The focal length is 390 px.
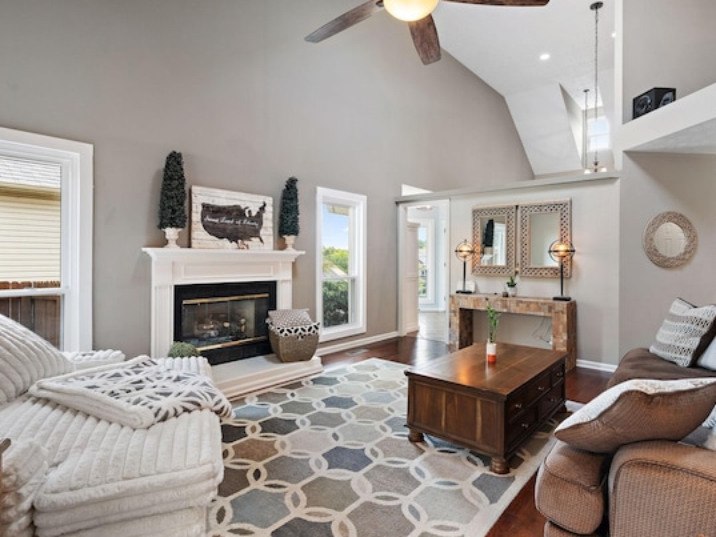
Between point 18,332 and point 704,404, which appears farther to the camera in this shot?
point 18,332

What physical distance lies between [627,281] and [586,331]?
713 mm

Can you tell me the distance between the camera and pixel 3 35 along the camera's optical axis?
2.80 metres

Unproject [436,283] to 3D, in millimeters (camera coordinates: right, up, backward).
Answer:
(1958, -356, -9588)

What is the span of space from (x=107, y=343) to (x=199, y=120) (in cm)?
216

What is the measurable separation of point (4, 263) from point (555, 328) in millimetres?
5067

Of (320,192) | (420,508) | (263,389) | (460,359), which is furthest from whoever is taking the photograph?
(320,192)

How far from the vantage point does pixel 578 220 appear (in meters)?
4.53

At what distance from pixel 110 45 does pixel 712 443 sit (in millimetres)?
4403

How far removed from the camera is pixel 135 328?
3.46 meters

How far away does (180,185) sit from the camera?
3520mm

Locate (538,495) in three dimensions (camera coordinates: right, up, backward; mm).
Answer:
(616, -772, -1319)

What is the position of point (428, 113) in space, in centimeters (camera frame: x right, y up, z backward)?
(121, 263, -657)

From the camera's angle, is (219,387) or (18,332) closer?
(18,332)

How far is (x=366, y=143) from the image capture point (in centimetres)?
549

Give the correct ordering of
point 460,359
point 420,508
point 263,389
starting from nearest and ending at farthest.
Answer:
1. point 420,508
2. point 460,359
3. point 263,389

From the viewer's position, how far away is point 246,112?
418 cm

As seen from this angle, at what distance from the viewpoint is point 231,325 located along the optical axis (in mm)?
4234

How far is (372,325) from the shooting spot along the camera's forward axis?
5685 millimetres

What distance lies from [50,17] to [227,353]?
3099mm

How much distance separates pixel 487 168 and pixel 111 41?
6.76 metres

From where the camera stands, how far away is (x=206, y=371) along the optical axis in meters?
2.80

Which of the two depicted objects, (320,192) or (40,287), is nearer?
(40,287)
